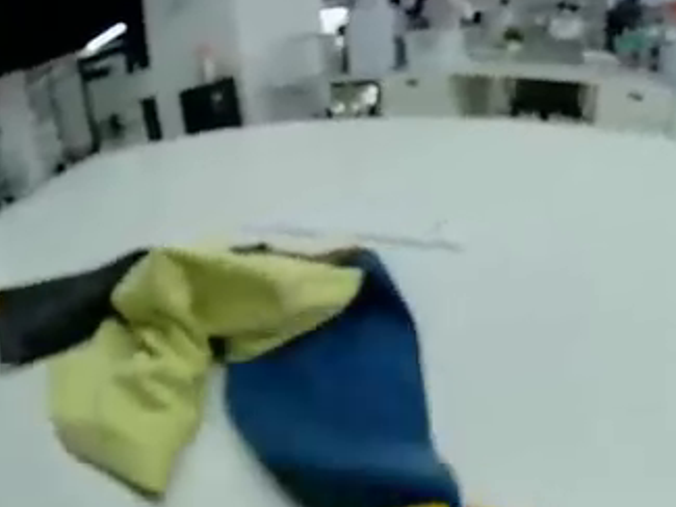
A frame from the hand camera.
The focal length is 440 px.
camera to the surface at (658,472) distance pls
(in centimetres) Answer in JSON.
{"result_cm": 16.1}

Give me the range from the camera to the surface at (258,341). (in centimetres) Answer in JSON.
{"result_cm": 31.0}

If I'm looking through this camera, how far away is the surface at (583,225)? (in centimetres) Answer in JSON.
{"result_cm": 41.6}

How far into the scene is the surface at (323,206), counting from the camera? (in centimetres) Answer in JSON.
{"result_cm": 57.5}

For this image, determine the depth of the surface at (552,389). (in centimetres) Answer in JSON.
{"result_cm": 23.5}

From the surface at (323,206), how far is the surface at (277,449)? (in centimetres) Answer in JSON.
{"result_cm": 39.0}

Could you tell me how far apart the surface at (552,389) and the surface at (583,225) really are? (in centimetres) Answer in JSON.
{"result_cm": 25.4}

